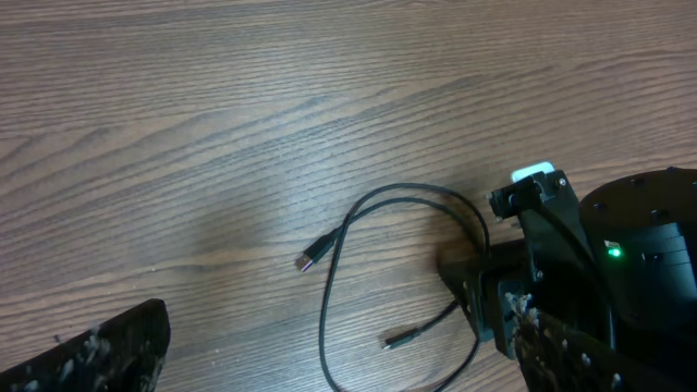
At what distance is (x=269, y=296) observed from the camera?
0.31m

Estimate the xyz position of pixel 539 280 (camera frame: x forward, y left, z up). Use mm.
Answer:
(245, -132, -58)

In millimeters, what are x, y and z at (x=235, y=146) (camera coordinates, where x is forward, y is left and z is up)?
(312, 101, 44)

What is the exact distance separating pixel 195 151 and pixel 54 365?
267 millimetres

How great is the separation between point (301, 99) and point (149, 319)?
0.27 meters

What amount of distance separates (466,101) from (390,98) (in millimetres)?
83

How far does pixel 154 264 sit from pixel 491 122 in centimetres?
34.9

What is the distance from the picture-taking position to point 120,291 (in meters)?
0.29

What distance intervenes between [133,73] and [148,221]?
12.6 centimetres

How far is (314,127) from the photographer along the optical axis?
1.078ft

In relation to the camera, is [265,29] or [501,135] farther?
[501,135]

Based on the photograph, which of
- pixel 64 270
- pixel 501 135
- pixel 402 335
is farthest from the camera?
pixel 501 135

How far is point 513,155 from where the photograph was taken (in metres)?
0.38

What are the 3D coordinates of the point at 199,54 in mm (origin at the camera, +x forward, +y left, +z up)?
(308, 131, 124)

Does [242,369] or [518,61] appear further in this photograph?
[518,61]

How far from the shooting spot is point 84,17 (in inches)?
11.39

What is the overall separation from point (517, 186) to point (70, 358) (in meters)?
0.26

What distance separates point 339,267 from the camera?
32.9 centimetres

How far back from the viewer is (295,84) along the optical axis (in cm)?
32.6

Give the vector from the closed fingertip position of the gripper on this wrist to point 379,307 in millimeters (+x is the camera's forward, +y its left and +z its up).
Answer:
(241, -29, -72)

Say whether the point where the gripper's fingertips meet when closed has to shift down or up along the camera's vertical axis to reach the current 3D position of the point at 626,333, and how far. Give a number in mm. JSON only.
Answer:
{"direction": "down", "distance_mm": 41}

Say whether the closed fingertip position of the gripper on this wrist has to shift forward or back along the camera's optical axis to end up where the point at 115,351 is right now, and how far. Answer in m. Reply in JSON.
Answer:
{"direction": "back", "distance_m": 0.022}

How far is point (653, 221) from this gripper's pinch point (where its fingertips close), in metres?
0.15

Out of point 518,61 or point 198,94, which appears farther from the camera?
point 518,61

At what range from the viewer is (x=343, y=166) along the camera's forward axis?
0.33 m

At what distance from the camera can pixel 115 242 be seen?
288 mm

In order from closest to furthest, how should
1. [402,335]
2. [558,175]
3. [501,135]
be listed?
[558,175] < [402,335] < [501,135]
